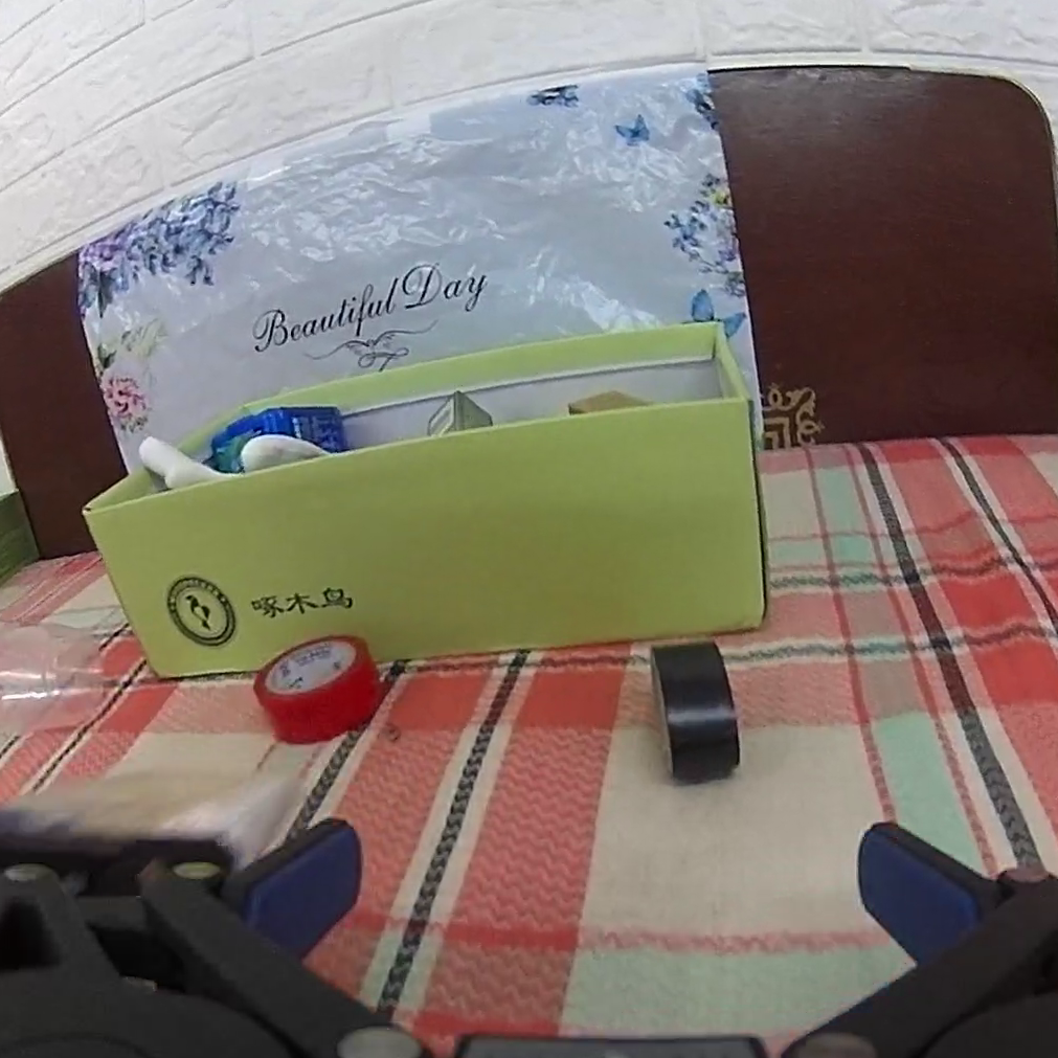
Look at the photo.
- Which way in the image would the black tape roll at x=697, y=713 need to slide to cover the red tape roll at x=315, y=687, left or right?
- Left
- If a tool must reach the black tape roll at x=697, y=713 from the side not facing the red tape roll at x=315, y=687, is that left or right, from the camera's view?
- Right
